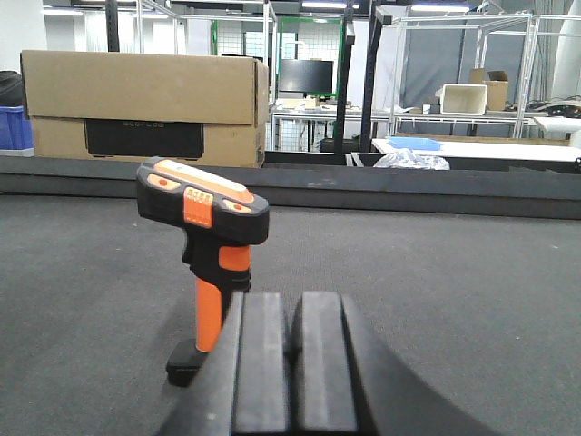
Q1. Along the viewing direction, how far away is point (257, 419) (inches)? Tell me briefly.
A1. Relative to the camera, point (257, 419) sits at a depth of 2.9 in.

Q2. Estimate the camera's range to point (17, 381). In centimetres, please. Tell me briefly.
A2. Point (17, 381) has a depth from the camera of 38.0 cm.

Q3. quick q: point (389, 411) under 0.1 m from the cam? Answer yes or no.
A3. Yes

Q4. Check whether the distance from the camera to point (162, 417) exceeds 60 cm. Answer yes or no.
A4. No

